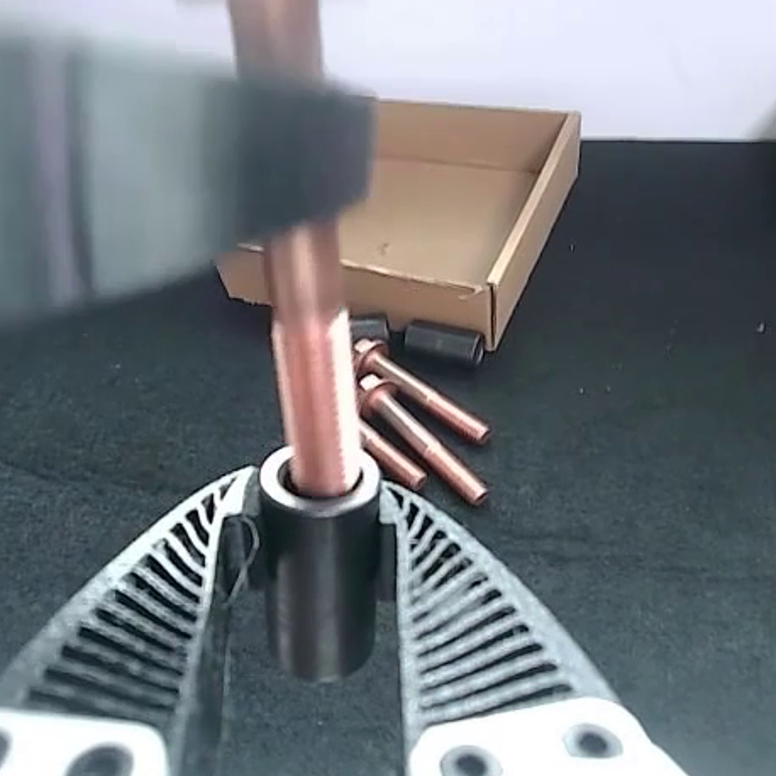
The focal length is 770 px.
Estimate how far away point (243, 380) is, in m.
0.399
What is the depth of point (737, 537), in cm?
29.2
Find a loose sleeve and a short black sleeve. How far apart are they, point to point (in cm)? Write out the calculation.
Loose sleeve: at (441, 341), depth ~ 37.5 cm
Short black sleeve: at (319, 600), depth ~ 12.3 cm
Offset in the image plane ~ 7.6 cm
Depth offset = 37.5 - 12.3 = 25.2 cm
Distance = sqrt(offset in the image plane**2 + depth offset**2) = sqrt(7.6**2 + 25.2**2) = 26.3 cm
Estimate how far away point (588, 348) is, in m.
0.382
